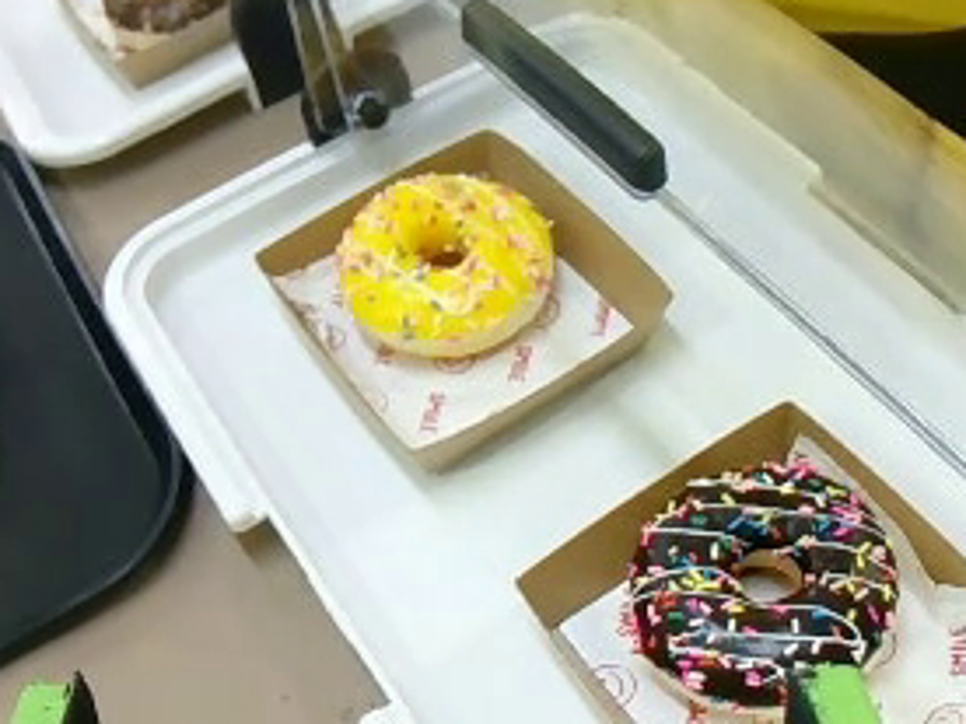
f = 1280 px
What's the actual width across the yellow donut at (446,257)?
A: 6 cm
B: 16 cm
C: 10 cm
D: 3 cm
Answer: C: 10 cm
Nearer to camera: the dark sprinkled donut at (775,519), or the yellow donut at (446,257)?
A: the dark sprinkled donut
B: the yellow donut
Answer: A: the dark sprinkled donut
